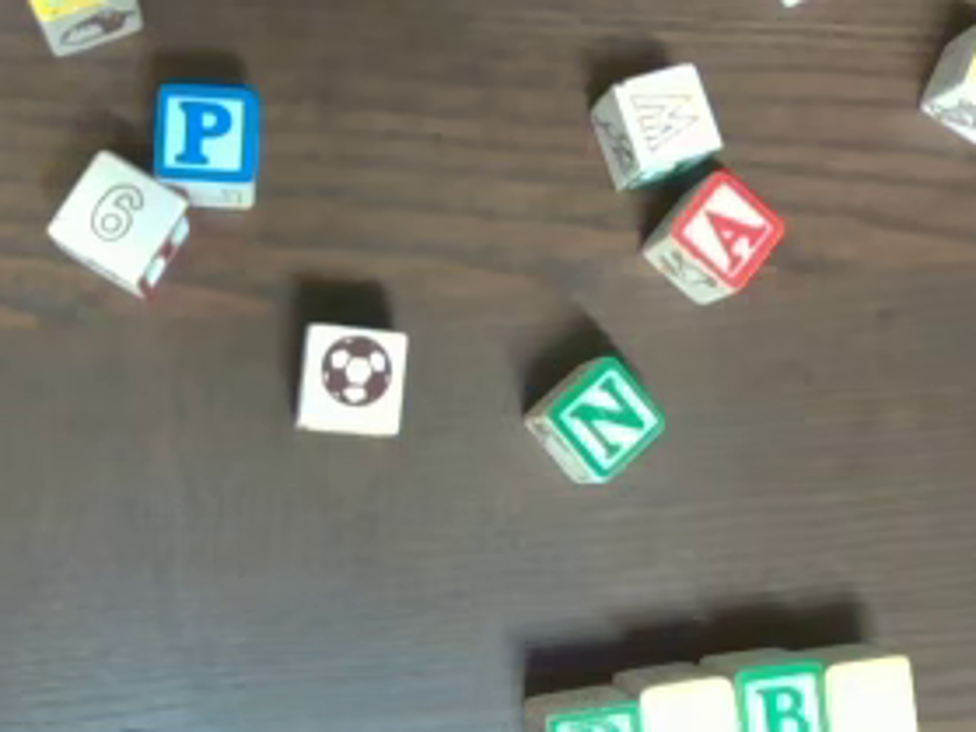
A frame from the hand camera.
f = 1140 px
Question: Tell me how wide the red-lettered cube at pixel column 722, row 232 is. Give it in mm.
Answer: About 37mm across.

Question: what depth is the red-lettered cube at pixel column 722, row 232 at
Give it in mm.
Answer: It's roughly 367mm from the lens.

